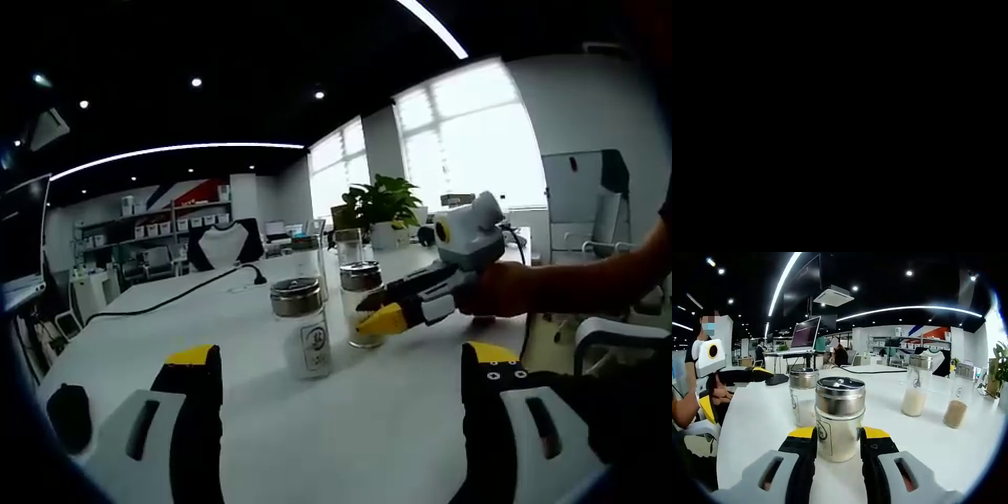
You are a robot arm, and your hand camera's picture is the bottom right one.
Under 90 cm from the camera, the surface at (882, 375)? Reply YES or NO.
YES.
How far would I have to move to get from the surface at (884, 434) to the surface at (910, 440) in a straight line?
9.0 cm or so.
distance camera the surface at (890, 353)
Maybe 342.1 cm.
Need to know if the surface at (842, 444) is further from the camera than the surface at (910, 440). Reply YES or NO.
NO.
